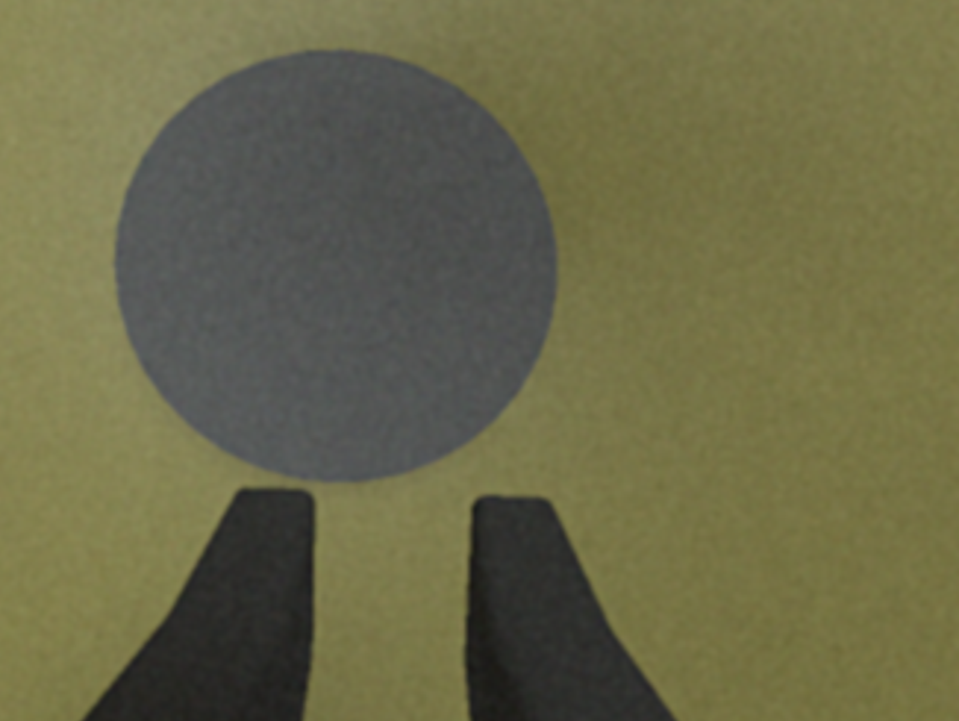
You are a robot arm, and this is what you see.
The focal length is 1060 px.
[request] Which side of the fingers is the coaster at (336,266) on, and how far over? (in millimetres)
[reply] Left: 13 mm.
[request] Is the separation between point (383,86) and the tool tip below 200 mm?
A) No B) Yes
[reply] B
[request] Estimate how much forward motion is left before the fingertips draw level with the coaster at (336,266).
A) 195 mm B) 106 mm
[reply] B
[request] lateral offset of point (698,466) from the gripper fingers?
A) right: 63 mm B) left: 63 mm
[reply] A
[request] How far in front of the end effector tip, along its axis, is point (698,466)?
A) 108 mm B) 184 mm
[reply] A
